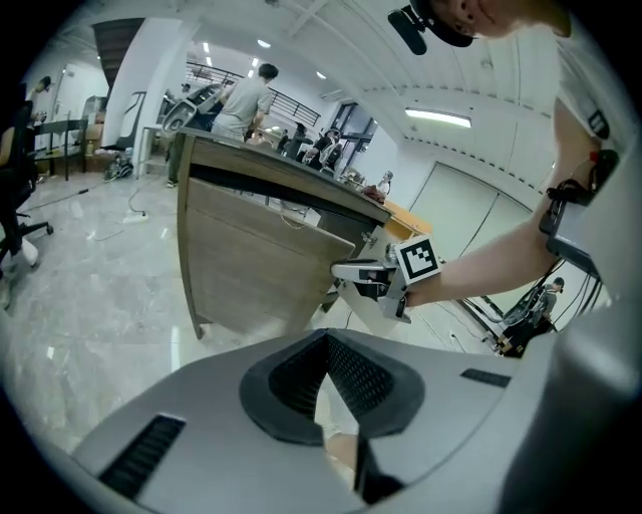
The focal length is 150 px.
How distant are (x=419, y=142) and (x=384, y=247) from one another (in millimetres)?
4580

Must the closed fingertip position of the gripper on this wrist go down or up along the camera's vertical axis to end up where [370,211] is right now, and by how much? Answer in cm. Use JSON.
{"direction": "up", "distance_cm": 21.7}

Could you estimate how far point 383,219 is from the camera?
678 mm

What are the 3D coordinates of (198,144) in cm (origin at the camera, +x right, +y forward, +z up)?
(-24.0, 20.2, 20.6)

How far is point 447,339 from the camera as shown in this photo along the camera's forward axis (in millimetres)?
1345

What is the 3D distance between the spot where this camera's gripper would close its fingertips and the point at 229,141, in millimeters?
358

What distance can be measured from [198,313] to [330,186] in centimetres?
62.0

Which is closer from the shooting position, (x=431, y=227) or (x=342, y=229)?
(x=342, y=229)

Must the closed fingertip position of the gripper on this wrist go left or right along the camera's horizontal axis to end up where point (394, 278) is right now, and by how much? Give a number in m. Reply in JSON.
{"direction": "right", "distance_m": 0.117}

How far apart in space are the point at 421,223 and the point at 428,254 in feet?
11.857

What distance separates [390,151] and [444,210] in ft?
7.950

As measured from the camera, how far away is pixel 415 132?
2822 mm

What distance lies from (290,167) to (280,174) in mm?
30

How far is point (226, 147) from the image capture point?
236mm

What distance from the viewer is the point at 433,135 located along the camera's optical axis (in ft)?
8.157

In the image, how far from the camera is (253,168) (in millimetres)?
292

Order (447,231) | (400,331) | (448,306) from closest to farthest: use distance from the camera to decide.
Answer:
(400,331), (448,306), (447,231)

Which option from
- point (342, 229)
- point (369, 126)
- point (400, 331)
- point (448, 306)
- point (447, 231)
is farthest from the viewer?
point (369, 126)

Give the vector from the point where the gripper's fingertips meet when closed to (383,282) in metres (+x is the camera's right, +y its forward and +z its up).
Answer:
(0.108, 0.163, -0.007)

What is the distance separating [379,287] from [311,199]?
0.305 m

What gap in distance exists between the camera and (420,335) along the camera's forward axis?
49.06 inches

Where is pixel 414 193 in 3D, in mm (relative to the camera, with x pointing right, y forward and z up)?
(2404, 3436, 1510)

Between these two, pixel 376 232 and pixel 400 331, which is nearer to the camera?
pixel 376 232

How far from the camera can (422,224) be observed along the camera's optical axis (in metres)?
3.063

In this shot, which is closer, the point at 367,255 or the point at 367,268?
the point at 367,268

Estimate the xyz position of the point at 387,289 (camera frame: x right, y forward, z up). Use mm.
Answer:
(124, 269, -74)

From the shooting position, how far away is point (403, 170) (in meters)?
3.618
